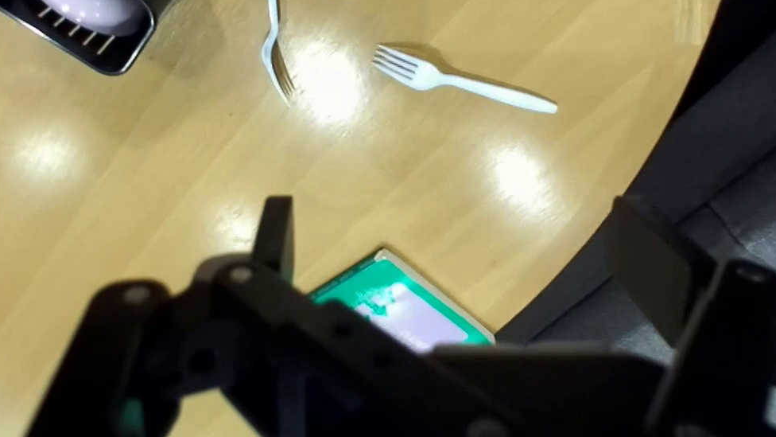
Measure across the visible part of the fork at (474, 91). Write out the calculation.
True size ≈ 14.3 cm
Endpoints: (374, 59), (533, 111)
Apparent size = √((533 − 374)² + (111 − 59)²) = 167 px
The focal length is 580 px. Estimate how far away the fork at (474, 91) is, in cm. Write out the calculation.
Depth = focal length × true size ÷ apparent size = 580 × 14.3 ÷ 167 = 49.7 cm
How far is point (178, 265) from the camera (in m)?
0.624
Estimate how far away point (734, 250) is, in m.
0.754
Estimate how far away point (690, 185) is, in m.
0.833
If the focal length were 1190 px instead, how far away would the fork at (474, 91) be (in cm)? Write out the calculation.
Depth = focal length × true size ÷ apparent size = 1190 × 14.3 ÷ 167 = 101.9 cm
